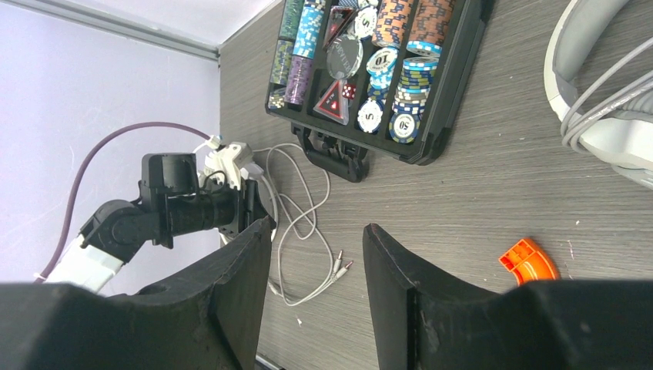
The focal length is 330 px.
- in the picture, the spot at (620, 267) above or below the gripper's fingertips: below
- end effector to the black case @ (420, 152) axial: 176 millimeters
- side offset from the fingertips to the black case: right by 109 millimeters
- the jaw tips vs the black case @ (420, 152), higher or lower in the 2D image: lower
